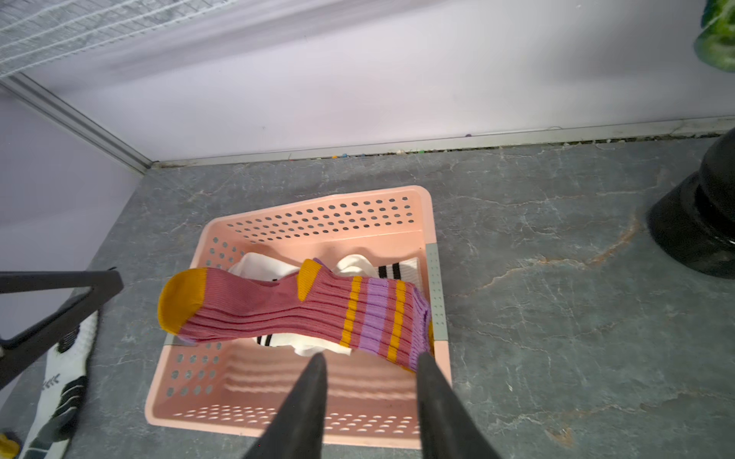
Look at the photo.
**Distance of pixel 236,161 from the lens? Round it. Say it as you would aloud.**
fifty-three centimetres

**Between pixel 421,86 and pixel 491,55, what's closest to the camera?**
pixel 491,55

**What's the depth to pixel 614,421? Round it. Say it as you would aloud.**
twenty-two centimetres

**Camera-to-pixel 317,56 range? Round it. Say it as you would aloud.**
thirty-three centimetres

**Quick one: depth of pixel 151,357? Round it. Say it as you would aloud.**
thirty-eight centimetres

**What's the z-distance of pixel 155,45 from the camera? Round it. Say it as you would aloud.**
thirty-seven centimetres

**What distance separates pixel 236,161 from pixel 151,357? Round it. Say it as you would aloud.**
thirty-four centimetres

